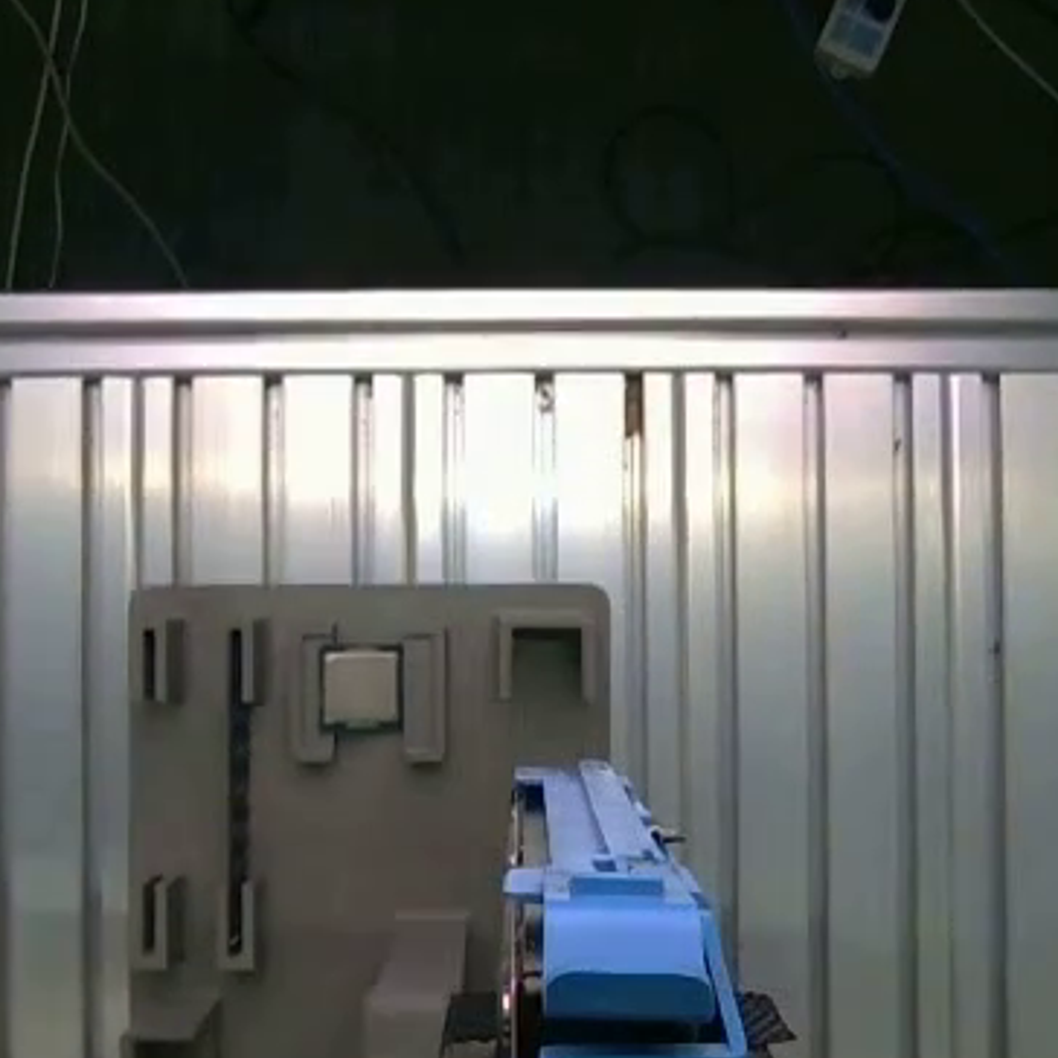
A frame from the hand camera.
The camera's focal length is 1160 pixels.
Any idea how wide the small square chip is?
0.033 meters

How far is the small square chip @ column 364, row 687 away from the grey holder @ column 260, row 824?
0.076 meters

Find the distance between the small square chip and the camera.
0.490 meters

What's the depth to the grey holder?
0.497 meters

